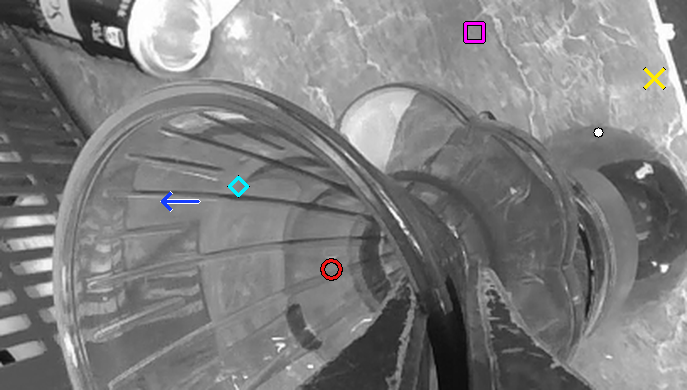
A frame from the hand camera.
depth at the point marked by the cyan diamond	19.1 cm.
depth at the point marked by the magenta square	35.0 cm.
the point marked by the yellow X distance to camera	30.1 cm.
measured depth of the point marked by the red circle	19.8 cm.
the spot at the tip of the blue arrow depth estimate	19.1 cm.
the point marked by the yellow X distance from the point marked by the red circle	18.6 cm.
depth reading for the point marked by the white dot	31.5 cm.
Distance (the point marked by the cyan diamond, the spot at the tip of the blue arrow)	1.9 cm.
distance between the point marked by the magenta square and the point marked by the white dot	8.0 cm.
